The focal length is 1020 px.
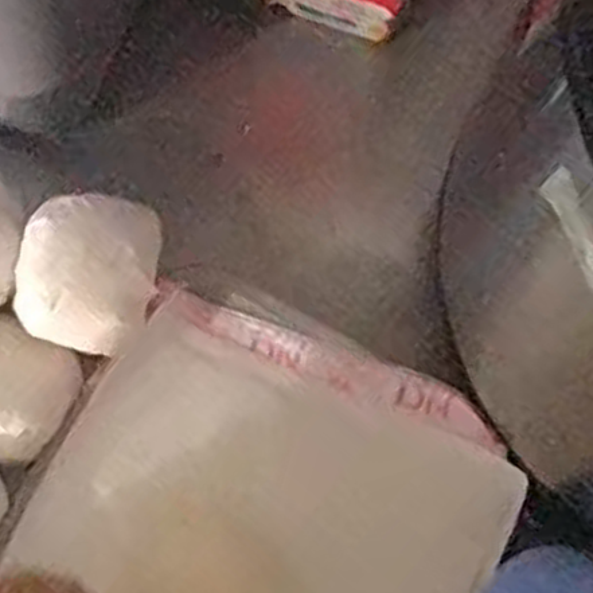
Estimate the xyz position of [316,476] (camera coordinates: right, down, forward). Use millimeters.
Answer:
(11, 102, 582)

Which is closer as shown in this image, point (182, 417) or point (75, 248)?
point (75, 248)

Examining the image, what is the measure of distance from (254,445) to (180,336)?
7.8 cm

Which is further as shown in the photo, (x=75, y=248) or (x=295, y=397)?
(x=295, y=397)

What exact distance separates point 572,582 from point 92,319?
0.937 ft

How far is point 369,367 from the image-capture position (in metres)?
0.60

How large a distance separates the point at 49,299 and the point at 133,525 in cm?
13.7

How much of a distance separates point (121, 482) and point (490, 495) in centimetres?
20.5

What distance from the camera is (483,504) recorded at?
0.56 meters

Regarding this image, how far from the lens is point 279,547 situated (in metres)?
0.57

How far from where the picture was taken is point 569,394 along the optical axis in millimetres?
566

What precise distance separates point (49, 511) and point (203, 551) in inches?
3.50

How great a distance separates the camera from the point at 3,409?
56.1cm

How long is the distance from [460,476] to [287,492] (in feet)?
0.32

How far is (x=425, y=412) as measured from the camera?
0.59 metres

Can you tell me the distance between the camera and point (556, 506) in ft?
1.82

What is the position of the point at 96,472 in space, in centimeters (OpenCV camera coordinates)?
(-11.4, 10.0, 57.5)

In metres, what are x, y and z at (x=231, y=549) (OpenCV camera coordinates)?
(-0.036, 0.140, 0.567)

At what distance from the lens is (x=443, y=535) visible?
56.0 cm

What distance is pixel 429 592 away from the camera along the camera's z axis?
21.57 inches
